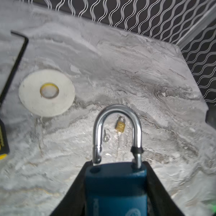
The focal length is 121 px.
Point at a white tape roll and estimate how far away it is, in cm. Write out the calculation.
Position in the image: (46, 92)
Edge pixels: (31, 111), (63, 74)
Apparent size = √((63 - 31)² + (111 - 74)²) = 49 px
Actual size ≈ 11.6 cm
Depth = focal length · actual size / apparent size = 121 · 11.6 / 49 = 28.6 cm
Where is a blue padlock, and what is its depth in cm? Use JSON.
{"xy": [115, 187], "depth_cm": 6.8}
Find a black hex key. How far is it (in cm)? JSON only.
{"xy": [13, 69], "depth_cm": 28.6}
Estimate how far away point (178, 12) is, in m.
0.591
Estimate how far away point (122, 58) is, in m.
0.479
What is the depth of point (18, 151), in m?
0.237
